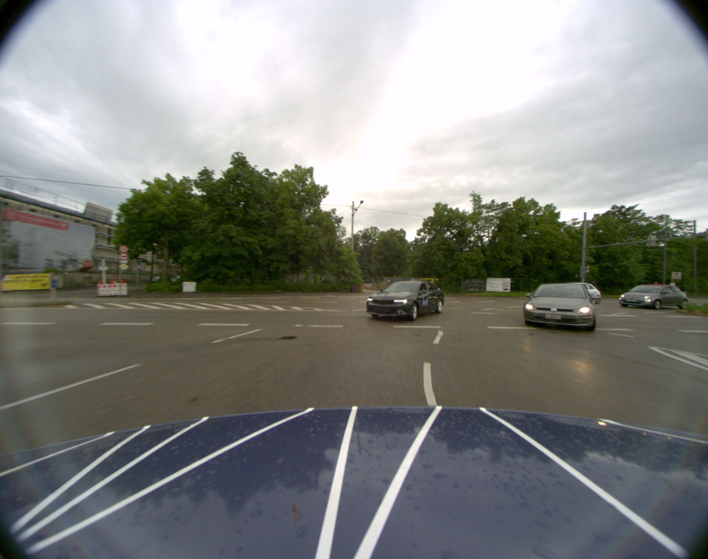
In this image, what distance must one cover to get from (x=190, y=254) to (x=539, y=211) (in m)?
40.9

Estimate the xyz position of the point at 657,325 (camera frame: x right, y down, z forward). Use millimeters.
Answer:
(10754, 1544, 8849)

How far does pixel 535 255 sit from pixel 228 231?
37509 millimetres

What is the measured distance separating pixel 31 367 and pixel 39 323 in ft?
20.0

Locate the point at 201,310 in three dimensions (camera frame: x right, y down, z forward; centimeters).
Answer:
(-739, 134, 1195)

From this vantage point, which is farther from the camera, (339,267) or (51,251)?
(51,251)

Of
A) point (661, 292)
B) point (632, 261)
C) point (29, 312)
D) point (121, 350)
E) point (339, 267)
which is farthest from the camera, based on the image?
point (632, 261)

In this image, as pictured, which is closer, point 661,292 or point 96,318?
point 96,318

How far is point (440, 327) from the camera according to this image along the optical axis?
8178 mm

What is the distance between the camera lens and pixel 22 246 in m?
31.4

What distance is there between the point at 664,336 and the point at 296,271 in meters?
33.2

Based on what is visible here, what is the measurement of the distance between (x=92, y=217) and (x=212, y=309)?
46920 millimetres

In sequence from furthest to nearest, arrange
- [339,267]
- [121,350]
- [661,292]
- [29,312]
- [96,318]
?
[339,267] → [661,292] → [29,312] → [96,318] → [121,350]

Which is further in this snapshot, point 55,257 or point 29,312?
point 55,257

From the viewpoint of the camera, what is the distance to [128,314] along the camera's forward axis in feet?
34.5

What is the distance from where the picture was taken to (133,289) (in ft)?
105

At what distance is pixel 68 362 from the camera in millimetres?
4795

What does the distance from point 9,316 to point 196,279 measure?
18798mm

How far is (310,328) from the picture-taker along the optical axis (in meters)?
8.12

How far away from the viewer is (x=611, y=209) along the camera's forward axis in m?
40.5

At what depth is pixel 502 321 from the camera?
30.5ft

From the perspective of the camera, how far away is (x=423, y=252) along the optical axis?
3534 cm

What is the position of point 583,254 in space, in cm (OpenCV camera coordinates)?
(2967, -357, 3236)
